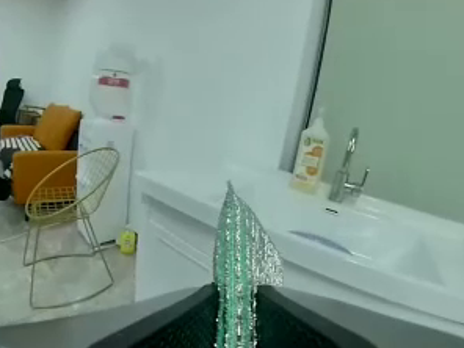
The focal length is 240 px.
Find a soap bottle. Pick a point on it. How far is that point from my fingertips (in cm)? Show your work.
Where the fingertips would meet: pixel (232, 286), depth ~ 10.7 cm
Soap bottle: pixel (314, 141), depth ~ 77.5 cm
Forward = object depth - fingertip depth = 77.5 - 10.7 = 66.8 cm
Right of the fingertips ~ 23.4 cm
Down from the fingertips ~ -16.5 cm
Distance = sqrt(forward**2 + right**2 + down**2) = sqrt(66.8**2 + 23.4**2 + (-16.5)**2) = 72.7 cm
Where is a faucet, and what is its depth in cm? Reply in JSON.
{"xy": [342, 185], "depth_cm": 77.2}
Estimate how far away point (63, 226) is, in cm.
152.1
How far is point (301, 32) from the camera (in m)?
0.846
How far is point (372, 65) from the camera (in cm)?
83.1
